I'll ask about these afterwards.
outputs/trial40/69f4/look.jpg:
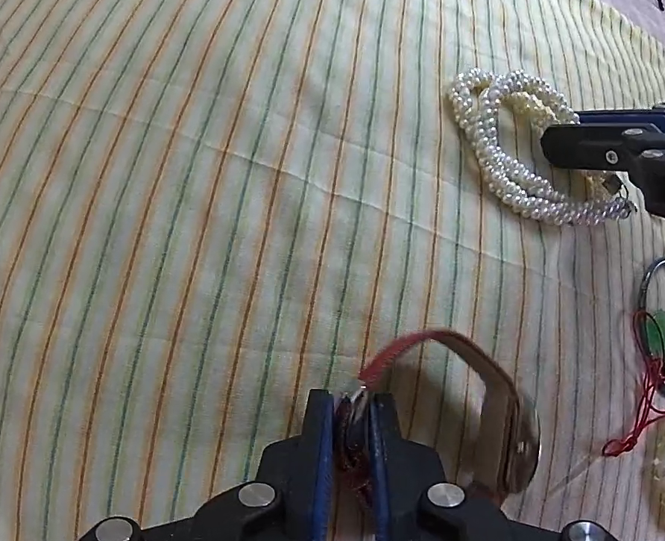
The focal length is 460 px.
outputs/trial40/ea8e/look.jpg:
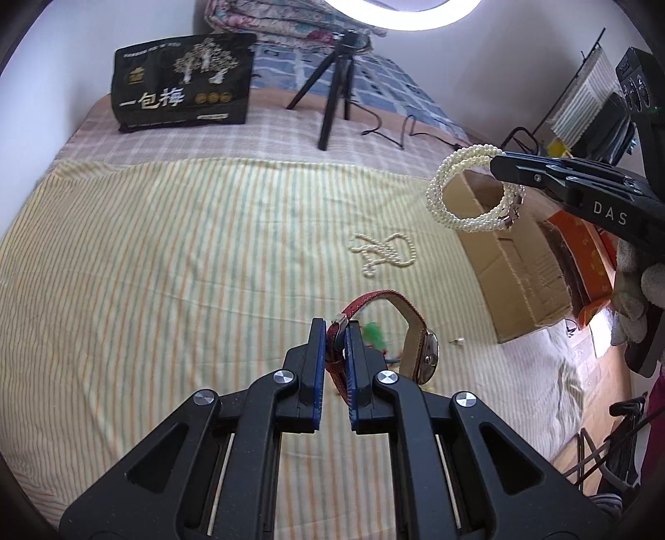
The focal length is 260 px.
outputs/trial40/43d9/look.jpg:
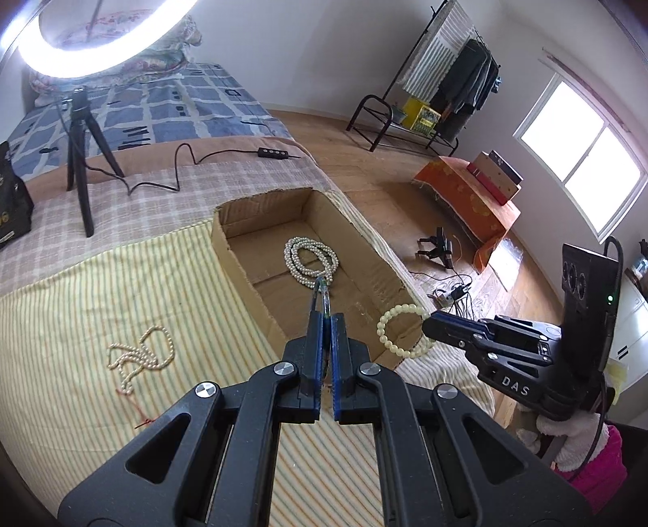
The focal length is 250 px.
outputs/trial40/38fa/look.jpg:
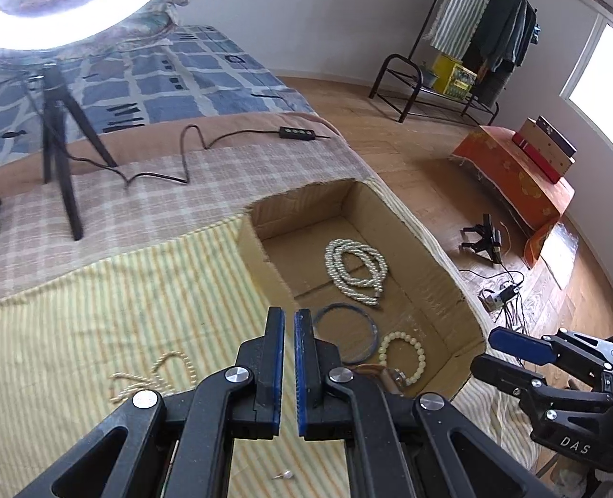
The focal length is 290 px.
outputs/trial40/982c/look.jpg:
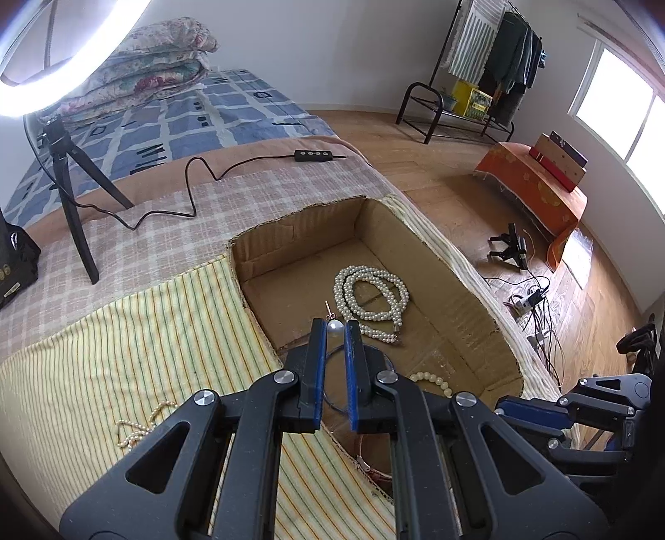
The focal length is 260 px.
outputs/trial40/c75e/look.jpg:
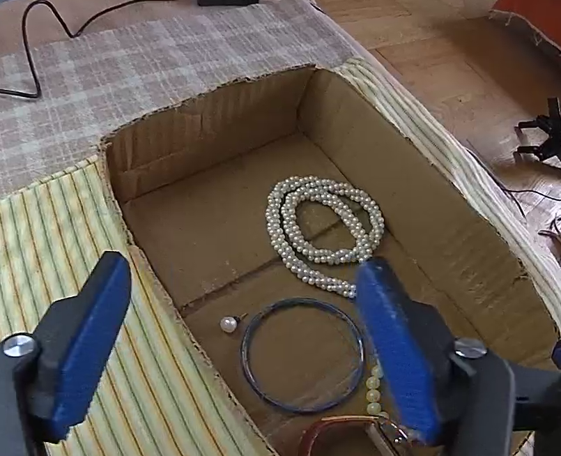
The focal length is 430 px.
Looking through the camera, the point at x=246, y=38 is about 38.4 cm away.
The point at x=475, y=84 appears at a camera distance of 105.6 cm.
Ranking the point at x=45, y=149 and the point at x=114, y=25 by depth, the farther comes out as the point at x=114, y=25.
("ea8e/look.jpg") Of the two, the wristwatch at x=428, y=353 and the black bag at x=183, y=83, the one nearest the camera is the wristwatch.
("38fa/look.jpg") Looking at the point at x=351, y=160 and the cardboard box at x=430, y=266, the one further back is the point at x=351, y=160.
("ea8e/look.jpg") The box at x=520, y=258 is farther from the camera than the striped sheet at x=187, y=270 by 16.8 cm.
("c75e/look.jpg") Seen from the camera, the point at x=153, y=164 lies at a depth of 25.1 cm.
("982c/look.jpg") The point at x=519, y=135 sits 202.3 cm from the camera.
